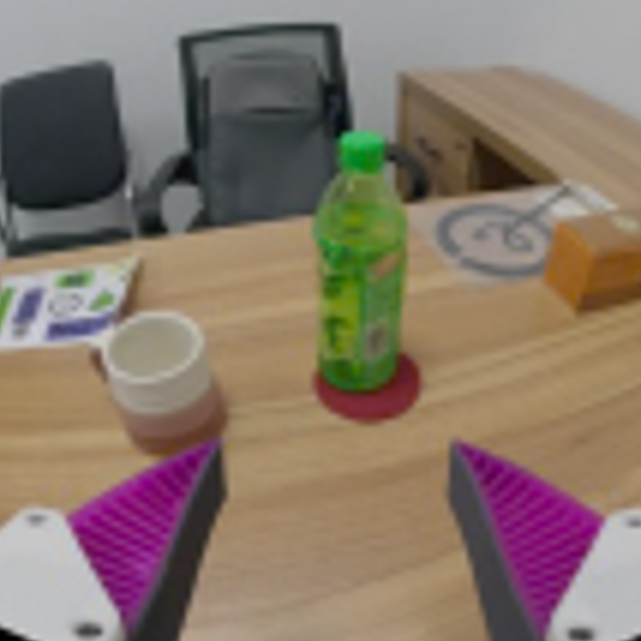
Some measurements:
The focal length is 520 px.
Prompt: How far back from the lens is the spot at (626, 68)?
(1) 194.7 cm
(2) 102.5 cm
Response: 2

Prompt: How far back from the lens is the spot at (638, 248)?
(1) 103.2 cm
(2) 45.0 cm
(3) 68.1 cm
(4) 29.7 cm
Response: 2

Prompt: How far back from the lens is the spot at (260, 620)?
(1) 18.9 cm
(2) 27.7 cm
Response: 2

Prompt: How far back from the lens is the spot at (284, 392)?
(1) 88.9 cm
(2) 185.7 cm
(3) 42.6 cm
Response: 3

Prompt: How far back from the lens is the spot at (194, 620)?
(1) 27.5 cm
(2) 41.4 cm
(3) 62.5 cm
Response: 1

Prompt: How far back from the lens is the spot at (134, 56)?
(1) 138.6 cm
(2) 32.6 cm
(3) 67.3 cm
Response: 1

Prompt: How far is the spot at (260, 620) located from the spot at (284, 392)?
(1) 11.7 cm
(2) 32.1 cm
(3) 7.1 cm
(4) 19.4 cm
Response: 4

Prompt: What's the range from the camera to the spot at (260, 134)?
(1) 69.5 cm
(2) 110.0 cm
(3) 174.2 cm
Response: 2

